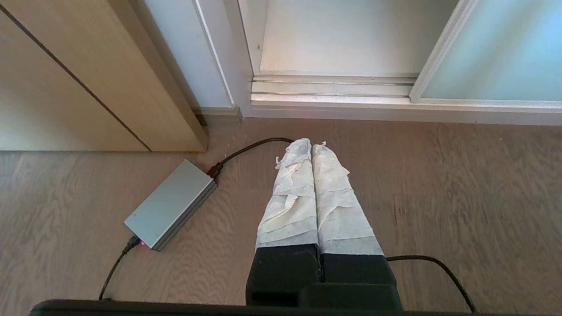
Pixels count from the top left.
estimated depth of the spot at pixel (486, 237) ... 68.3 centimeters.
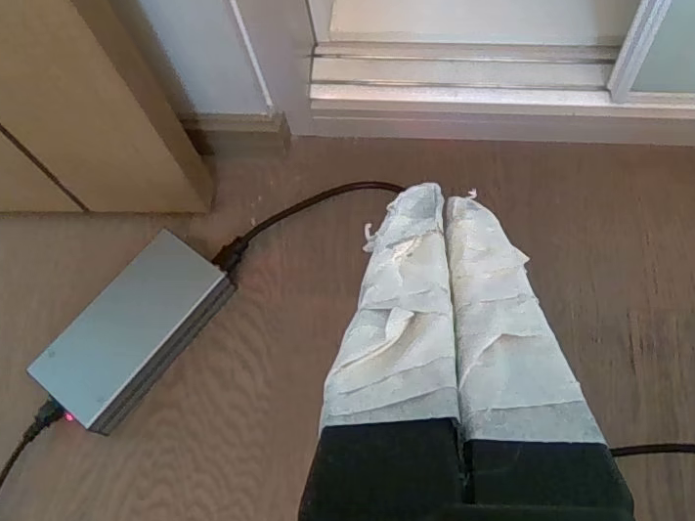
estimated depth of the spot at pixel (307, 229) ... 79.6 centimeters.
